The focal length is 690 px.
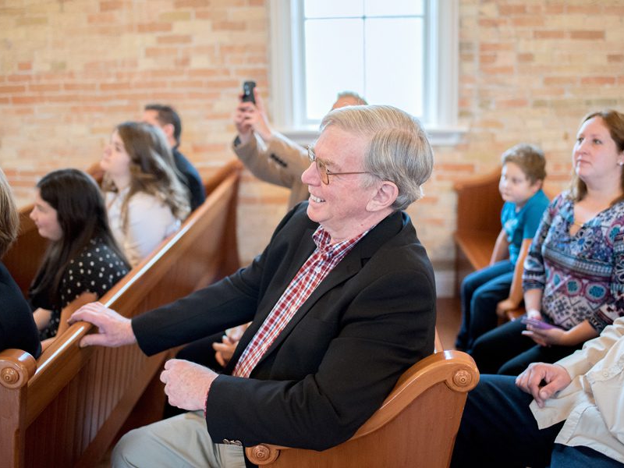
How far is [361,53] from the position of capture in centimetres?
490

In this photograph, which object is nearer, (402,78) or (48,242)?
(48,242)

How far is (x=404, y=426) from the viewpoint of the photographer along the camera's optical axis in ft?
5.25

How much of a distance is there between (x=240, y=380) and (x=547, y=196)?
2.45 meters

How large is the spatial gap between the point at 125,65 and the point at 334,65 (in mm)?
1483

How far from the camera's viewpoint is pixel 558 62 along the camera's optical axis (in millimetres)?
4652

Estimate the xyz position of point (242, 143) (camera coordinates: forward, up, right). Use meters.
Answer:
(3.51, 0.46, -0.35)

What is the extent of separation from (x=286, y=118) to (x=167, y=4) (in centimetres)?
114

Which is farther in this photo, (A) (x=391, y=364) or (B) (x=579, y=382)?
(B) (x=579, y=382)

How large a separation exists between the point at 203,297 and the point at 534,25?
345 cm

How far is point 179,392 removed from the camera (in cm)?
166

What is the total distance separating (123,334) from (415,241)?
3.06 ft

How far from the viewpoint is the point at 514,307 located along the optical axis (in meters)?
3.19

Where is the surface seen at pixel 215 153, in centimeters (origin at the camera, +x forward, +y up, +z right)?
(504, 59, -70)

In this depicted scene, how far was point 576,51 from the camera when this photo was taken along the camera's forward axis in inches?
182

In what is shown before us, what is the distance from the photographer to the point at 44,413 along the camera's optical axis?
6.11 feet

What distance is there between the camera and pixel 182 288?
11.9ft

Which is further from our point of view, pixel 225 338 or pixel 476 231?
pixel 476 231

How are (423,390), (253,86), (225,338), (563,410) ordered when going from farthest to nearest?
(253,86), (225,338), (563,410), (423,390)

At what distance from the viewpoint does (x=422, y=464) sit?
1654 millimetres

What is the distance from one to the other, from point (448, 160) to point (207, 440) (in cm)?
338

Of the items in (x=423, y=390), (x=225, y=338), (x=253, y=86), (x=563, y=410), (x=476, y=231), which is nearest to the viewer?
(x=423, y=390)

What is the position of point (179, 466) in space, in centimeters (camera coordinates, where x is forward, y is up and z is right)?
(192, -64, -37)
